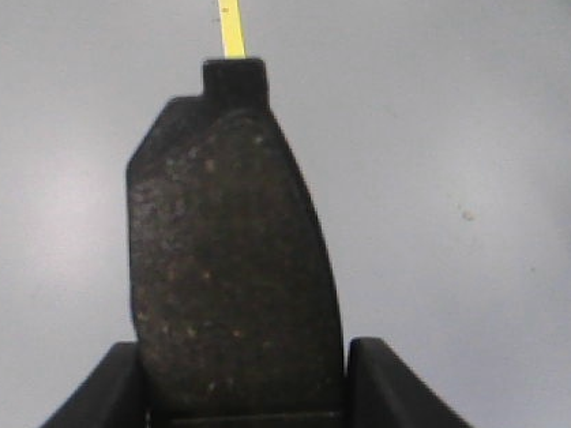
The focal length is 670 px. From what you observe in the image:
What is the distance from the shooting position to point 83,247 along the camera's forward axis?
51.63 inches

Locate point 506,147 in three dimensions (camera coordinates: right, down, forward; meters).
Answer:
(0.524, -0.157, 1.642)

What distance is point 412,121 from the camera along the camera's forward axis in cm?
168.1

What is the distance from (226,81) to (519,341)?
129.3cm

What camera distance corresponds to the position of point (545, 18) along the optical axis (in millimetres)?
2021

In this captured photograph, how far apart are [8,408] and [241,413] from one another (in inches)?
43.17

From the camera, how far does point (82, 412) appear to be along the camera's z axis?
0.319 feet

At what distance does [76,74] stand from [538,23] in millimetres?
1307

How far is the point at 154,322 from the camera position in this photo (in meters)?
0.11

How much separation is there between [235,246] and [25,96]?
1594 millimetres

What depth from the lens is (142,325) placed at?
0.11 metres

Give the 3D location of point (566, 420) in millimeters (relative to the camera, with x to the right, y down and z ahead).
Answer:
(484, 357, 1200)

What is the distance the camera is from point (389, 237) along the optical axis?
1420 millimetres

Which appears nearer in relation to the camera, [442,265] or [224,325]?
[224,325]

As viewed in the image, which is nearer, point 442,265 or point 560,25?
point 442,265

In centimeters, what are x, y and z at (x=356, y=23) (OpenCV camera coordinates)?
(19.9, -53.9, 192.7)

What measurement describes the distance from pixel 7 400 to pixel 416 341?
730mm

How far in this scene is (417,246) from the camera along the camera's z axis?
1.42 m

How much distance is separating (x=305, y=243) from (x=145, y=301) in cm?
3.0

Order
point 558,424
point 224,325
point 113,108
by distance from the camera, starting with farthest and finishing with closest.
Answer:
point 113,108 → point 558,424 → point 224,325

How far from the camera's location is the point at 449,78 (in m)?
1.80

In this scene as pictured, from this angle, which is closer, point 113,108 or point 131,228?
point 131,228

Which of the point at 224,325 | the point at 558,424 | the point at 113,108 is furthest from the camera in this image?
the point at 113,108
